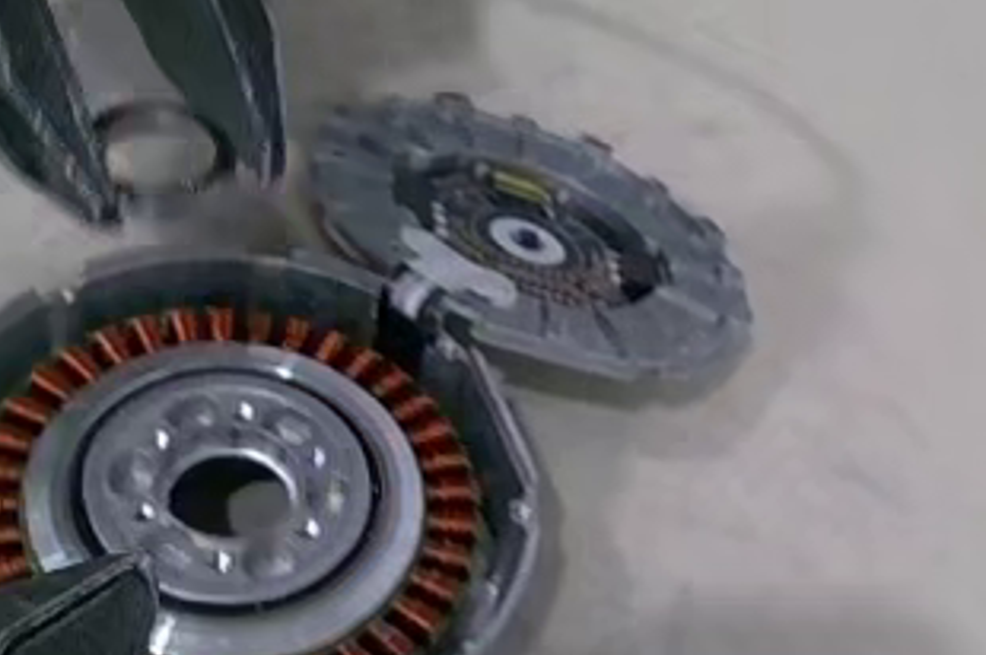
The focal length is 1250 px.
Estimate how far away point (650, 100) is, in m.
0.300
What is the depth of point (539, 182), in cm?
26.5
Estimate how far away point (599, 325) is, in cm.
22.5
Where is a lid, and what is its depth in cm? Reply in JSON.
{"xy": [548, 246], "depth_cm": 24.8}
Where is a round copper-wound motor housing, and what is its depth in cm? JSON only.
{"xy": [322, 618], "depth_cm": 17.8}
